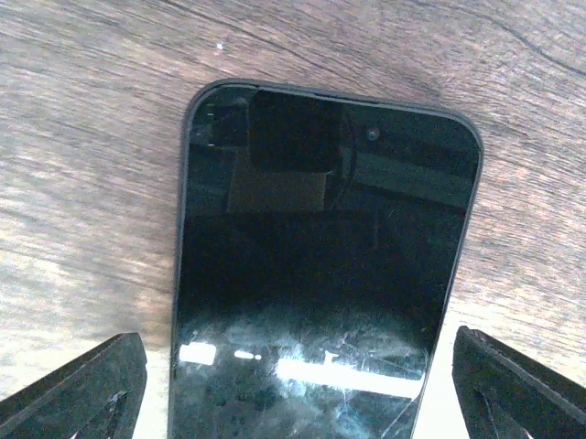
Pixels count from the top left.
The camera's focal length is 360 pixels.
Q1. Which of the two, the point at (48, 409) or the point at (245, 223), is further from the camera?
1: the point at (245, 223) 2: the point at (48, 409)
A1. 1

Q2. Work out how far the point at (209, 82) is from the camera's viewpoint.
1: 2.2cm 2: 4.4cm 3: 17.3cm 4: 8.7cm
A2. 4

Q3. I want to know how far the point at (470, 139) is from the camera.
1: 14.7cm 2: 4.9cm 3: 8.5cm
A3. 3

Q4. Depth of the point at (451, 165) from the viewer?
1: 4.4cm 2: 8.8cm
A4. 2

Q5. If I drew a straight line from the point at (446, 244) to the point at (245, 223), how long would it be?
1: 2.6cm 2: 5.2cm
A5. 2

